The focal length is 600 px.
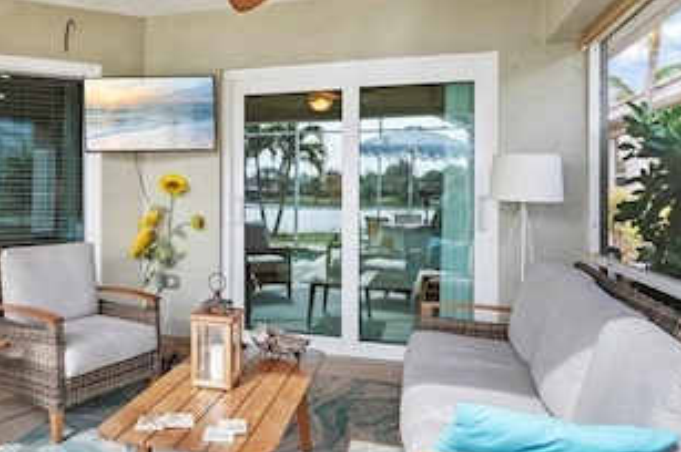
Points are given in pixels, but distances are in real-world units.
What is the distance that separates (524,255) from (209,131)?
227cm

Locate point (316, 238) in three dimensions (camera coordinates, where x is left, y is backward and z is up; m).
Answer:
(0.22, -4.58, -0.09)

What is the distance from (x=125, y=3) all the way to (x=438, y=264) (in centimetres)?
293

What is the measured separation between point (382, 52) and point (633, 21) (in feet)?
4.91

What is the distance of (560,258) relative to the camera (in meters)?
4.16

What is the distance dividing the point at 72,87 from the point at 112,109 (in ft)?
1.38

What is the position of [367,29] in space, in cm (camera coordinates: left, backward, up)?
(-15, -432, 138)

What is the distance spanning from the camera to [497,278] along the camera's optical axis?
426 cm

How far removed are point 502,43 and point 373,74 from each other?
831 millimetres

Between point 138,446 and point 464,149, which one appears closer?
point 138,446

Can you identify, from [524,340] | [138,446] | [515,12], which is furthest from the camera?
[515,12]

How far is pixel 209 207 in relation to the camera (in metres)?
4.55

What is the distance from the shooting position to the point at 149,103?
4244 mm

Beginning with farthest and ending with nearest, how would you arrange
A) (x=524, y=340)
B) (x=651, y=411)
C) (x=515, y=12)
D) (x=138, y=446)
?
(x=515, y=12)
(x=524, y=340)
(x=138, y=446)
(x=651, y=411)

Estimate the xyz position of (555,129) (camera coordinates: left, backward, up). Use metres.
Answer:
(-1.29, -4.12, 0.61)

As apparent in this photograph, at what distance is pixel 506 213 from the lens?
424 centimetres

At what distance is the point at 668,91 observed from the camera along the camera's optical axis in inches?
116

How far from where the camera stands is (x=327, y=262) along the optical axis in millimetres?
4582

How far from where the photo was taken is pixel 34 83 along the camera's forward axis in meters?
4.10

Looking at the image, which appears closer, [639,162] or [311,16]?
[639,162]

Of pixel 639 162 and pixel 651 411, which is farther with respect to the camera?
pixel 639 162

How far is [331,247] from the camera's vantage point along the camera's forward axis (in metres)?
4.55

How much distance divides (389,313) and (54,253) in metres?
2.38
